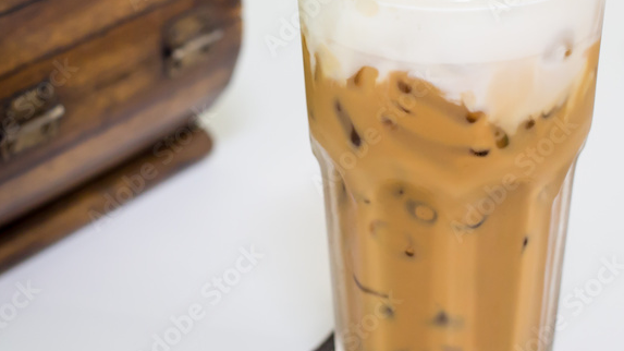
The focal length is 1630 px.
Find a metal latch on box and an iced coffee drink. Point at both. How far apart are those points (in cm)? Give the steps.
Metal latch on box: pixel (29, 119), depth ~ 51.2 cm
Iced coffee drink: pixel (448, 154), depth ~ 42.9 cm
Difference in the image plane ~ 13.0 cm
Depth difference = 51.2 - 42.9 = 8.3 cm
Distance = sqrt(difference in the image plane**2 + depth difference**2) = sqrt(13.0**2 + 8.3**2) = 15.4 cm
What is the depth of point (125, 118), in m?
0.553
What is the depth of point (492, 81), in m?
0.417
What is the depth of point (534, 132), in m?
0.432
